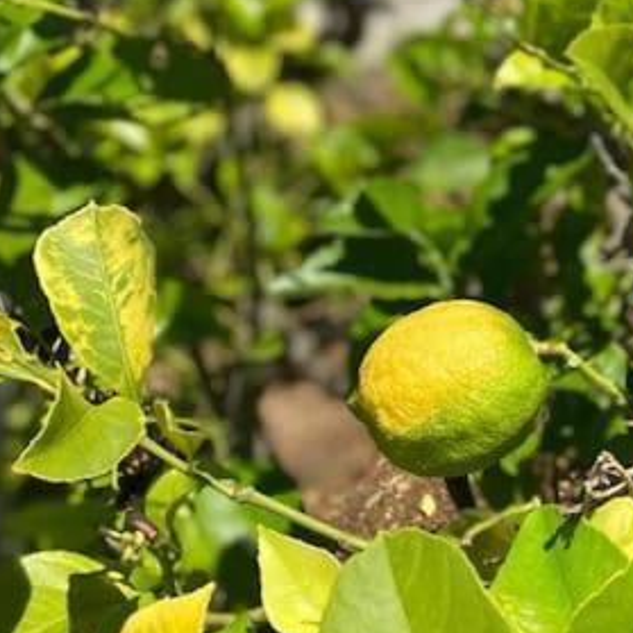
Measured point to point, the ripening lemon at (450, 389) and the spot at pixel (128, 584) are one hundred fifty-one millimetres apart.
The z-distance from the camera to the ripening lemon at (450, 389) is seven hundred ninety-nine millimetres.
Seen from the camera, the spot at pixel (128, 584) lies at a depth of eight hundred fifty-eight millimetres.
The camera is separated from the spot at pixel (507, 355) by eight hundred eight millimetres.
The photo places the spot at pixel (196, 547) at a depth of nine hundred five millimetres.
